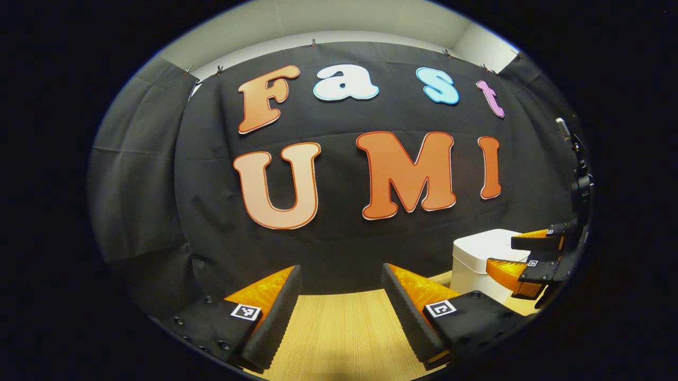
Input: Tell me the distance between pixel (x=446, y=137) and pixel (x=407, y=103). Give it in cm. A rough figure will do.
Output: 20cm
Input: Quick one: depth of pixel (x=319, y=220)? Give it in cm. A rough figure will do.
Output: 51cm
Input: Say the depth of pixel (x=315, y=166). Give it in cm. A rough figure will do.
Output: 50cm
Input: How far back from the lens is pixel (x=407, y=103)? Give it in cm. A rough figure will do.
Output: 48cm
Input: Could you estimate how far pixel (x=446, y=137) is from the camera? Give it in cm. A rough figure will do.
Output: 49cm
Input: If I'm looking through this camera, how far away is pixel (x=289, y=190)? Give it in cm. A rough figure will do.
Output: 51cm
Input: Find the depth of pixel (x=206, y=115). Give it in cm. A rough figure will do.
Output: 47cm
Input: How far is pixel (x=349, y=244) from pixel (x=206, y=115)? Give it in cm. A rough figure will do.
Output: 81cm
